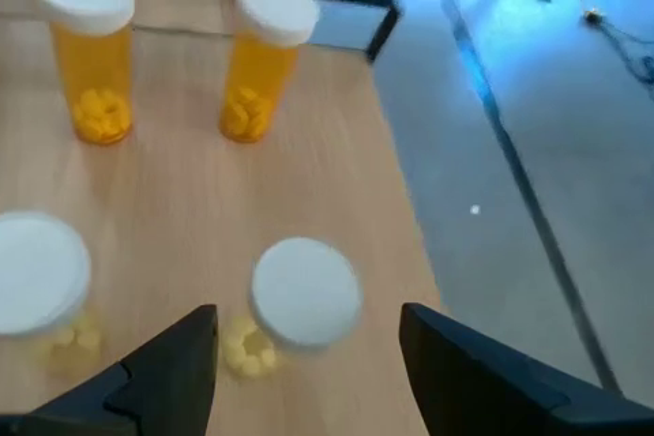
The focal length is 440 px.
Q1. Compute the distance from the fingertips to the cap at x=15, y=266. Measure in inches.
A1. 2.6 in.

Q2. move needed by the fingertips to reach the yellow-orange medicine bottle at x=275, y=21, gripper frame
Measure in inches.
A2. 0.4 in to the left, 2.9 in up, 2.2 in forward.

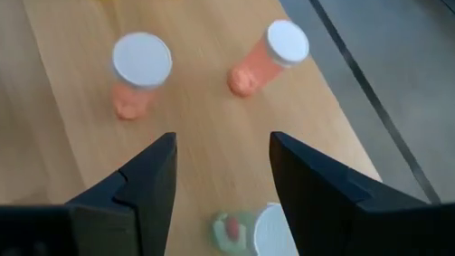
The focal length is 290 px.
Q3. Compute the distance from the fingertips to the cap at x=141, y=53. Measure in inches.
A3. 2.2 in.

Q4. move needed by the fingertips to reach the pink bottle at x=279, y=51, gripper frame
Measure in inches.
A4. 1.3 in to the right, 0.8 in up, 2.4 in forward.

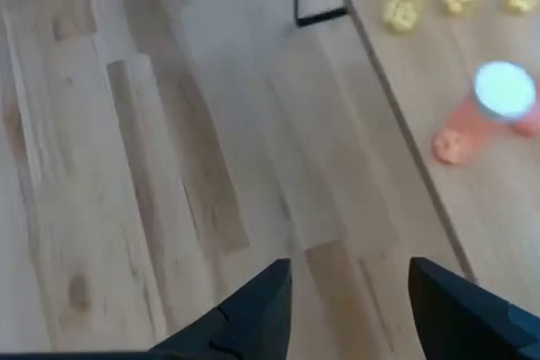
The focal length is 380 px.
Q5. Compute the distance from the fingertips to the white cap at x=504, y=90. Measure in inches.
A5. 4.2 in.

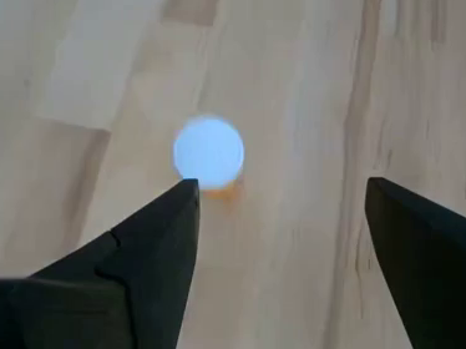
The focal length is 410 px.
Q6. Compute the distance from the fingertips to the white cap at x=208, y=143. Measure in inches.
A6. 1.9 in.

